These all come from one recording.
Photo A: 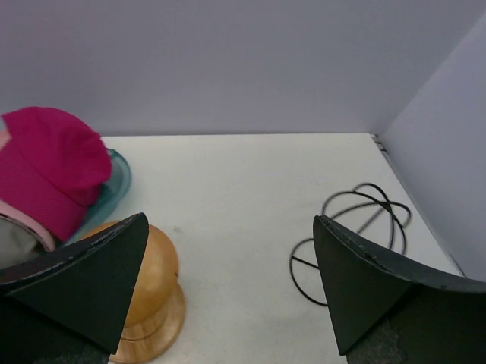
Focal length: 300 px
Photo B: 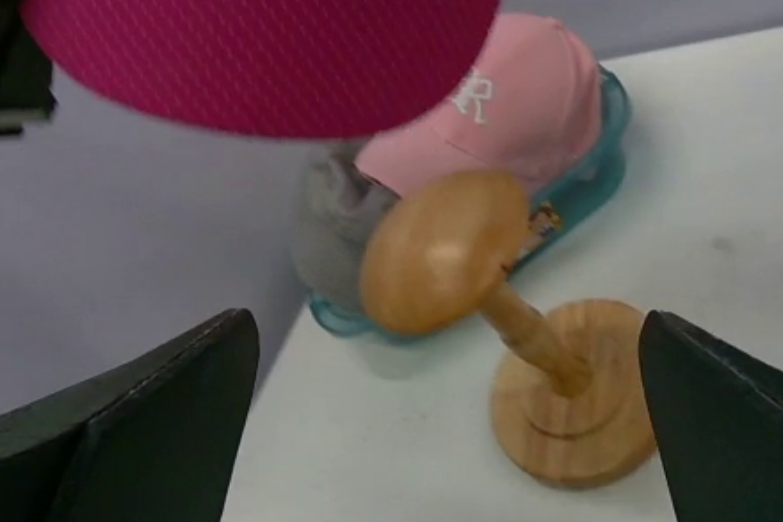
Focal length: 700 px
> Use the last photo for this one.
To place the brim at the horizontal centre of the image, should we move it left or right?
Right
